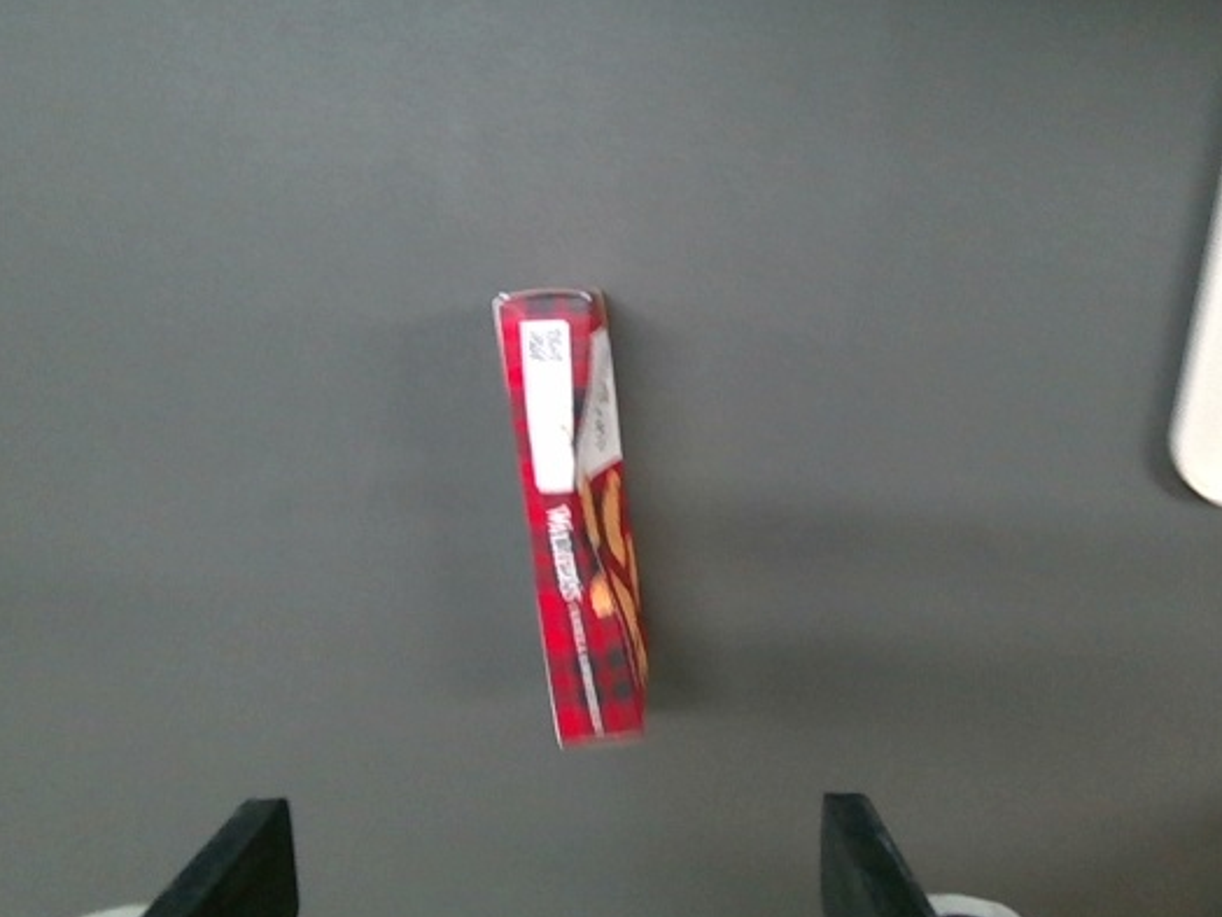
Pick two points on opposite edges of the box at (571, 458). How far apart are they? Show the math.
True size ≈ 22.9 cm
Edge pixels: (547, 290), (611, 738)
Size in pixels = sqrt((611 - 547)^2 + (738 - 290)^2) = 453 px
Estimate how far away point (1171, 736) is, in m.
0.522
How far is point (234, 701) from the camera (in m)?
0.545
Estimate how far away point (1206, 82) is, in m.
0.438
